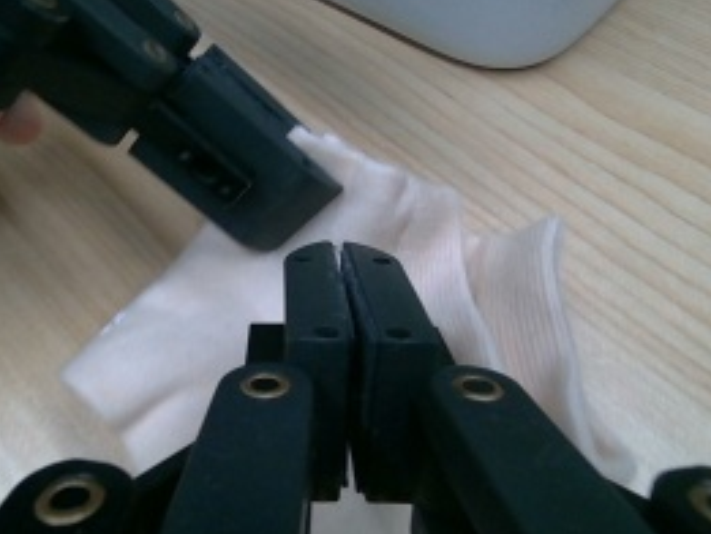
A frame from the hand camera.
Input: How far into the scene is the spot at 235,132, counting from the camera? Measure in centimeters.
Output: 11.4 cm from the camera.
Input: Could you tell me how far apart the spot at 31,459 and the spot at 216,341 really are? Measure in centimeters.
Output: They're about 6.0 cm apart.
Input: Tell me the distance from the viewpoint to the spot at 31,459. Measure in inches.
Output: The camera is 4.9 in from the spot at 31,459.
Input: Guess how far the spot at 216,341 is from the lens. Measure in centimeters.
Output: Somewhere near 10.4 cm.
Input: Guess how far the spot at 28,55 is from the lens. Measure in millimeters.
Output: Its depth is about 87 mm.
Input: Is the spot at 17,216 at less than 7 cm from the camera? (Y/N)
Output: N
